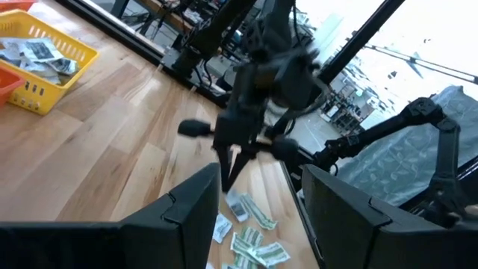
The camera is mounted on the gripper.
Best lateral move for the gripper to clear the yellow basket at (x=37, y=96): right.
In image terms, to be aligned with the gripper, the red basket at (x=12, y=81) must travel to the right.
